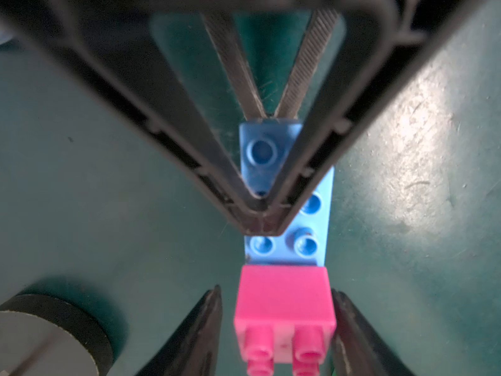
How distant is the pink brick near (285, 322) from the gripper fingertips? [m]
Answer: Looks like 0.032 meters.
